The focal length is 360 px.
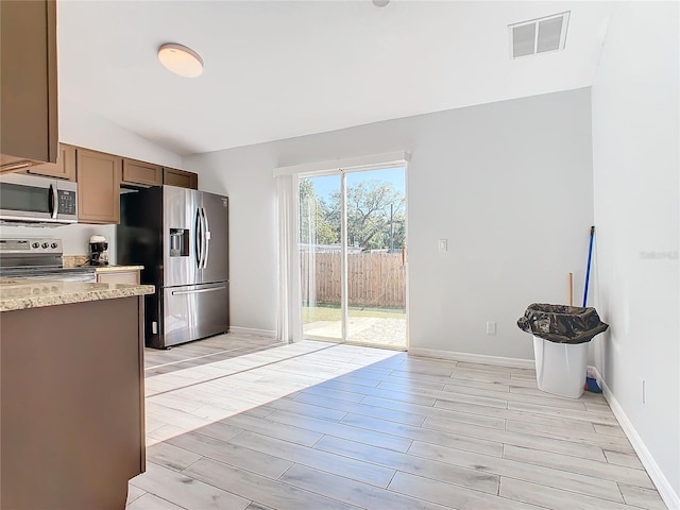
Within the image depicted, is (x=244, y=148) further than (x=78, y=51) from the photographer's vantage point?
Yes

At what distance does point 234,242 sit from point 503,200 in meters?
3.37

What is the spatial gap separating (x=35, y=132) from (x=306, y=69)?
8.42 feet

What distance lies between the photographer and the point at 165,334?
4.09 meters

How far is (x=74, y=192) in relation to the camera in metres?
3.69

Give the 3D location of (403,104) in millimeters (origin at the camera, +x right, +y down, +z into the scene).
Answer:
(638, -1518, 3637)

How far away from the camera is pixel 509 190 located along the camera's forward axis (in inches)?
135

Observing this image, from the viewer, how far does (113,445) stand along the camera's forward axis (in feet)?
4.49

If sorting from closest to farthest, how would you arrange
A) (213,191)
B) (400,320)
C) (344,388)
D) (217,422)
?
(217,422)
(344,388)
(400,320)
(213,191)

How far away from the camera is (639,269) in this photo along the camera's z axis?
2012 millimetres

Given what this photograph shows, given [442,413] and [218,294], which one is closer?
[442,413]

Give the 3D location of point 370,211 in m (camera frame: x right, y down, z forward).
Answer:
(0.35, -0.50, 4.20)

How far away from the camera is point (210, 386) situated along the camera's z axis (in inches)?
117

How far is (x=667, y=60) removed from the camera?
1609mm

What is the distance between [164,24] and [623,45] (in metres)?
3.22

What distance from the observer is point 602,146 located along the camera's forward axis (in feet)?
9.18

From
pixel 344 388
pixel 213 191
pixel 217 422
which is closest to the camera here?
pixel 217 422

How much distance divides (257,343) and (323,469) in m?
2.67

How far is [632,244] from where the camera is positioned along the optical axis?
212cm

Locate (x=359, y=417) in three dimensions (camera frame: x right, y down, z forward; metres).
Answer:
(0.13, 1.08, 2.41)

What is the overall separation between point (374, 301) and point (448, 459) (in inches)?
94.6

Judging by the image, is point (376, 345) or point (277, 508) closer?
point (277, 508)

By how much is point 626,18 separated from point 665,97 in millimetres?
910
